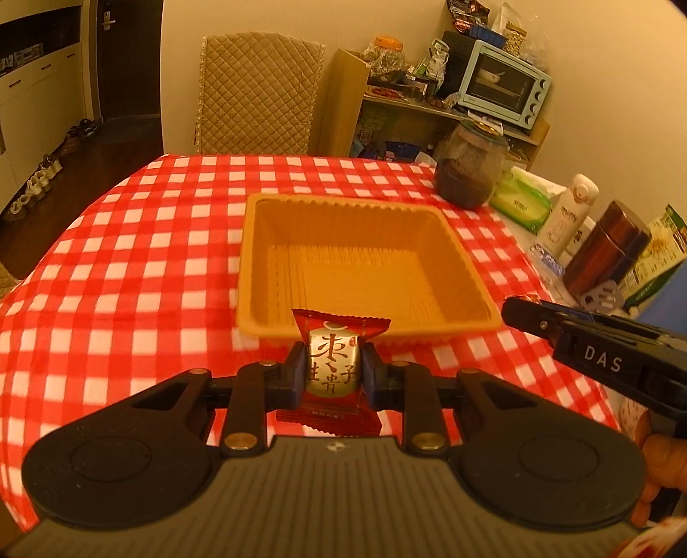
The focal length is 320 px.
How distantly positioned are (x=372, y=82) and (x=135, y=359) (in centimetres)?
117.0

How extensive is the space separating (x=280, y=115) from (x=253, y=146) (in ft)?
0.502

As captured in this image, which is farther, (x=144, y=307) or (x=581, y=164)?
(x=581, y=164)

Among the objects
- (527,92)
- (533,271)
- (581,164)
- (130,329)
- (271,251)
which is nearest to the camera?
(130,329)

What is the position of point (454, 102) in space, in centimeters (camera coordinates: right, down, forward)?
(46.7, -65.6, 106.4)

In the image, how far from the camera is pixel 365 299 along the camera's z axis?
0.390m

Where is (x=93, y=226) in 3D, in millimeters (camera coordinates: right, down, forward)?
(-362, -67, 377)

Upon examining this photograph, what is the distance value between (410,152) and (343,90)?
17.58 inches

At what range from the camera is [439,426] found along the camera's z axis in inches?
2.57

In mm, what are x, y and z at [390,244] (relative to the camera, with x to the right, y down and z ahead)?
(80, -39, 457)

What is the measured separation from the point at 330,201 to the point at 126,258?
11.05 inches

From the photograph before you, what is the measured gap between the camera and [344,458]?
0.183 ft

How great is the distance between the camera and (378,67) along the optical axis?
100.4cm

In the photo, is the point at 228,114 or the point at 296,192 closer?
the point at 296,192

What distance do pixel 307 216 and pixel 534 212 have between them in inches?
20.15

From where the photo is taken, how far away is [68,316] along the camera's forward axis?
10.74 inches

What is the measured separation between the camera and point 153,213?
0.419m

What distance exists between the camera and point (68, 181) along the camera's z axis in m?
1.581

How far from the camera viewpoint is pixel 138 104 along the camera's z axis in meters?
2.244

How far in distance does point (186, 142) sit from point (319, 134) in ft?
1.986

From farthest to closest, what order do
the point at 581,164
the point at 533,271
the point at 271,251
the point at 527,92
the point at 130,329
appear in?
the point at 527,92
the point at 581,164
the point at 533,271
the point at 271,251
the point at 130,329
